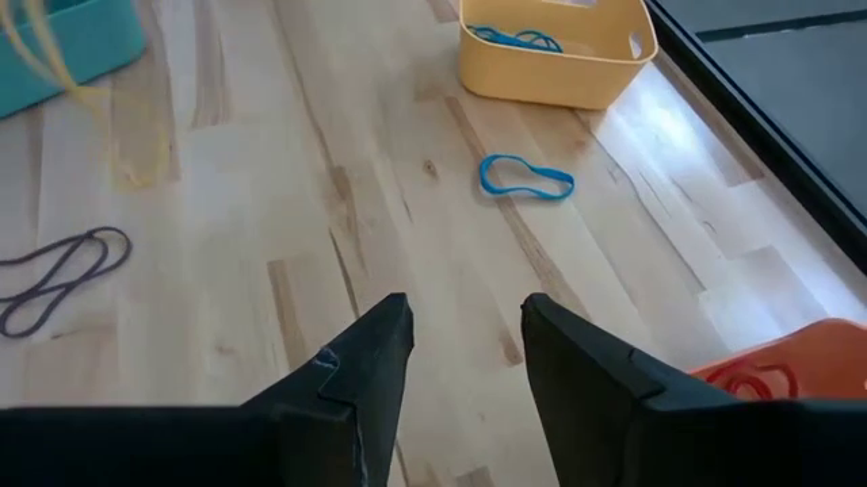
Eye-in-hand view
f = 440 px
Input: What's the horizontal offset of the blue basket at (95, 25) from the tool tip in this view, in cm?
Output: It's 25.2 cm to the left.
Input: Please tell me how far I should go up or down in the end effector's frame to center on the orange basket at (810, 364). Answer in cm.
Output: It's 10.0 cm down in the gripper's frame.
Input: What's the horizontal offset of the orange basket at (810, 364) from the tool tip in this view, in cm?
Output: It's 20.7 cm to the right.
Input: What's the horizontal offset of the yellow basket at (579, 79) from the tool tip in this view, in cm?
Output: It's 10.3 cm to the right.
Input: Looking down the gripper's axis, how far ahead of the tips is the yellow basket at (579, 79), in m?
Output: Roughly 0.268 m ahead of the tips.
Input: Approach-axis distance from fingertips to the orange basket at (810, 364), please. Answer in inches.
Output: Close to 4.5 in.
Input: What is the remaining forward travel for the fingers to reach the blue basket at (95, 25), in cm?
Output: The blue basket at (95, 25) is 24.9 cm ahead.
